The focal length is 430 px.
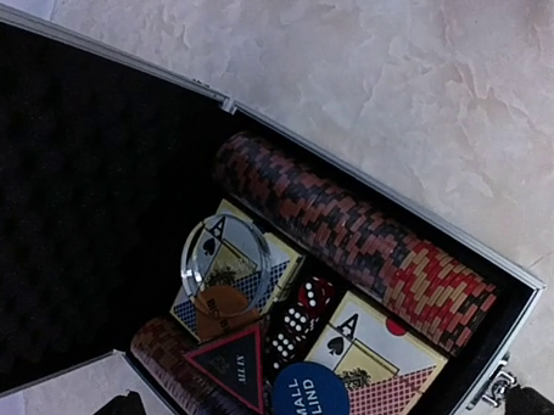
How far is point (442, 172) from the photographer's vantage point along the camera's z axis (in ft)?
0.74

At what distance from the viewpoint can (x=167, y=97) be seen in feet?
0.76

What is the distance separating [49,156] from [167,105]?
0.08m

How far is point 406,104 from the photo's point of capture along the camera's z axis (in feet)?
0.79

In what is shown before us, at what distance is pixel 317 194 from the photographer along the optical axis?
0.22m

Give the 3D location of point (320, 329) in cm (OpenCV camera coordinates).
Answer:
(2.4, 6.9, 23.7)

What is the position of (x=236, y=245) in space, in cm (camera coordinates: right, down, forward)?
(-2.4, 2.2, 25.5)

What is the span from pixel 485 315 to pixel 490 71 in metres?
0.14

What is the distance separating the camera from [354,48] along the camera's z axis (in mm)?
259

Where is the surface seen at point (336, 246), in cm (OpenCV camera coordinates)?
(2.9, 1.9, 20.8)

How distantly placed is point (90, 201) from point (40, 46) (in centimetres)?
9.6

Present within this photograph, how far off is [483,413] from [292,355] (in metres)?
0.12

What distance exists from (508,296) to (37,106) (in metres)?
0.23

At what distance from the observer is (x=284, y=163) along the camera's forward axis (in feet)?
0.77

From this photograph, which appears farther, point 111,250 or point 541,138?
point 111,250

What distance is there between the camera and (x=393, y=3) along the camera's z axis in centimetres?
24.7

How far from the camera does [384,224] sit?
0.20 m

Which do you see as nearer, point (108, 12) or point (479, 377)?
point (479, 377)

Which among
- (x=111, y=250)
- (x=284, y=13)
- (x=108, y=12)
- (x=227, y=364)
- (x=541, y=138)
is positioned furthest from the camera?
(x=108, y=12)

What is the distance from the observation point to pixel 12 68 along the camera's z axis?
0.14 metres

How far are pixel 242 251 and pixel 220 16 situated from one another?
192 mm

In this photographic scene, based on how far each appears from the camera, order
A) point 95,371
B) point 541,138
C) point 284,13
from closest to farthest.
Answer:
1. point 541,138
2. point 284,13
3. point 95,371

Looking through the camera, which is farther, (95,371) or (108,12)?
(108,12)
